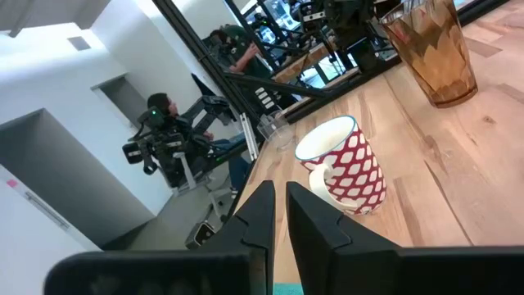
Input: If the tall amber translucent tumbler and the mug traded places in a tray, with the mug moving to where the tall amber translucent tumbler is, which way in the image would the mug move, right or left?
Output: Right
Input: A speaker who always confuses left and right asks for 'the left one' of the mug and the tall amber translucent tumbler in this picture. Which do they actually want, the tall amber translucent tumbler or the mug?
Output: The tall amber translucent tumbler
